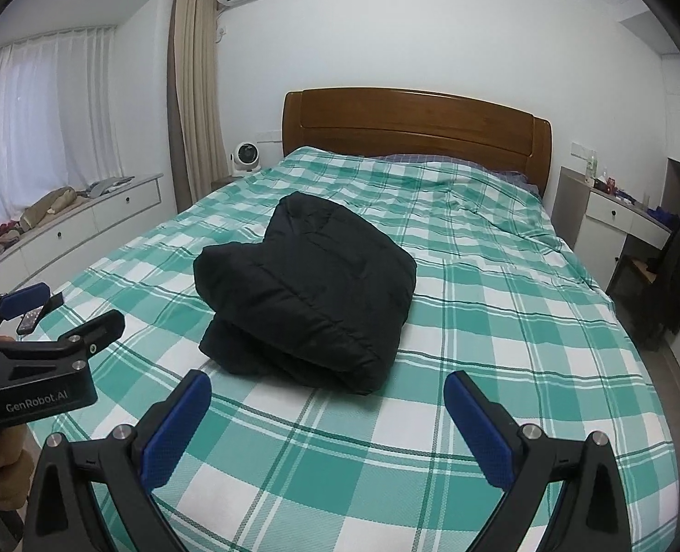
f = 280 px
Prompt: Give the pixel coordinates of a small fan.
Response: (244, 159)

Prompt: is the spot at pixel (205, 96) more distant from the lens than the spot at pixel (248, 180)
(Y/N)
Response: Y

